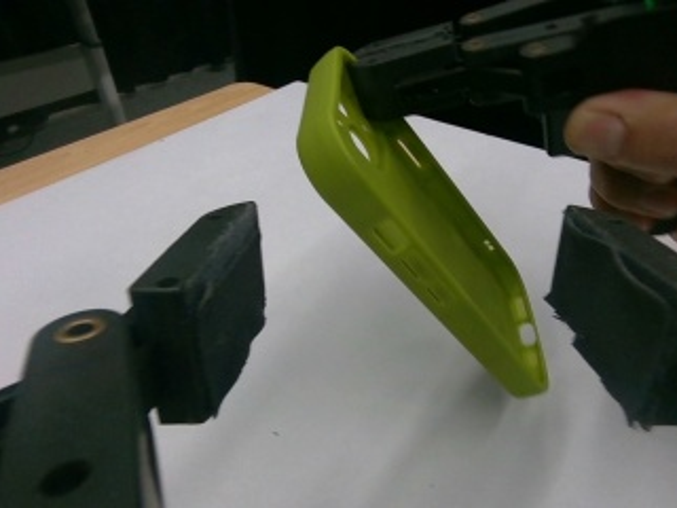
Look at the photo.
<question>What distance is the surface at [142, 20] from the camera at (metres)? Just the number.</question>
<answer>2.071</answer>
<question>How much is the distance from the surface at [477, 100] to the surface at [601, 246] (metres)? Just the number.</question>
<answer>0.086</answer>
<question>From where this photo was taken, how far away is the surface at [601, 246] (metres)? Just the number.</question>
<answer>0.087</answer>
<question>Tell me the distance from the viewpoint to the surface at [286, 466]. I need it in metres. Just the number.</question>
<answer>0.206</answer>
<question>Taking depth into account, what's the distance between the surface at [202, 244] and the surface at [286, 466] (metres)? Just the number.</question>
<answer>0.152</answer>
<question>How far does the camera sit from the surface at [405, 159] (metres)? Just the number.</question>
<answer>0.190</answer>
<question>Depth difference? the surface at [265, 356] vs. the surface at [477, 100]. I need it in metres. Just the number.</question>
<answer>0.098</answer>
